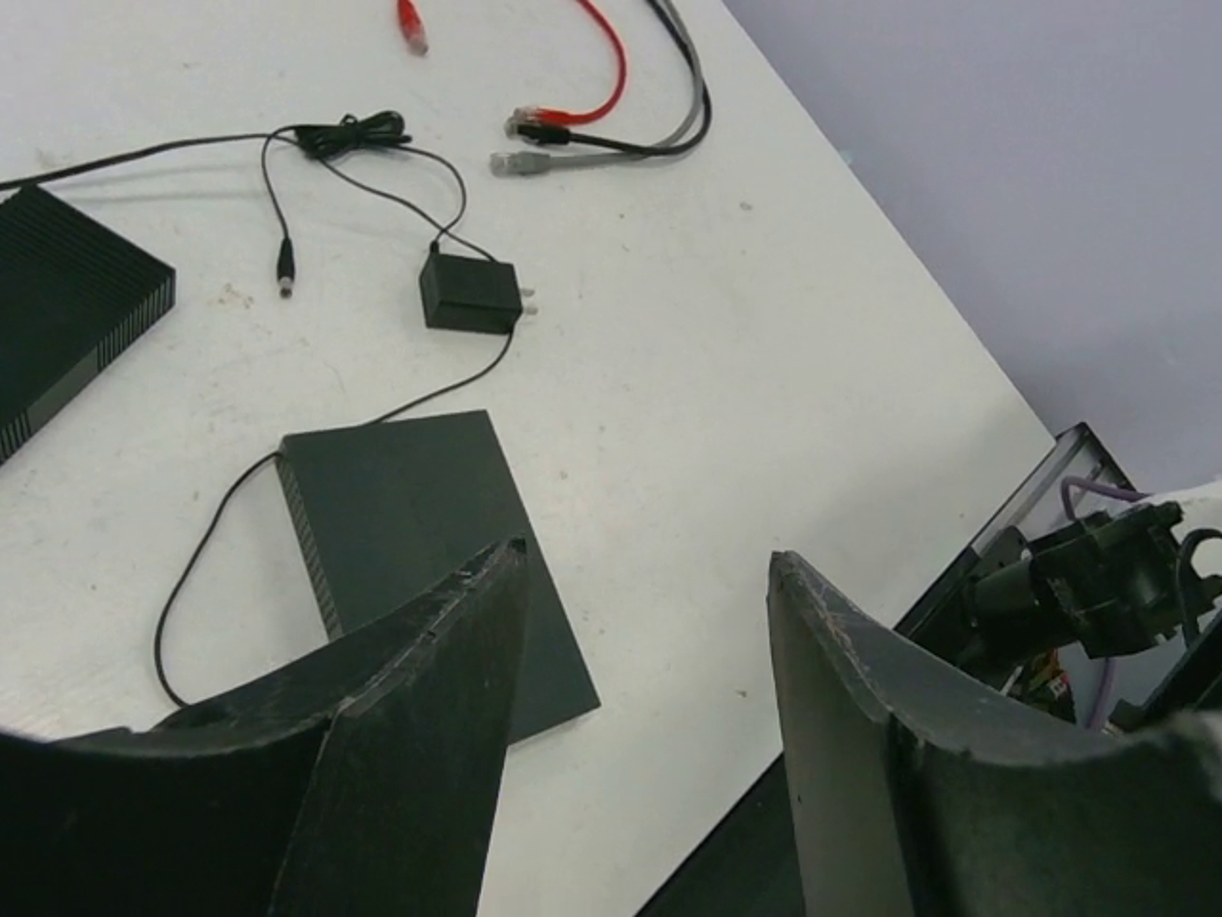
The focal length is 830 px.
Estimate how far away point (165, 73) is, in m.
0.44
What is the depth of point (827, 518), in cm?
55.4
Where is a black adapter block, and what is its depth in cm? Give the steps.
Position in the image: (466, 285)
Opposite edges: (421, 286), (520, 295)
Apparent size = sqrt((520 - 421)**2 + (295 - 286)**2) = 99 px
Real size ~ 5.3 cm
Distance = focal length * real size / apparent size = 830 * 5.3 / 99 = 44.4 cm
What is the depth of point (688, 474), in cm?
50.6
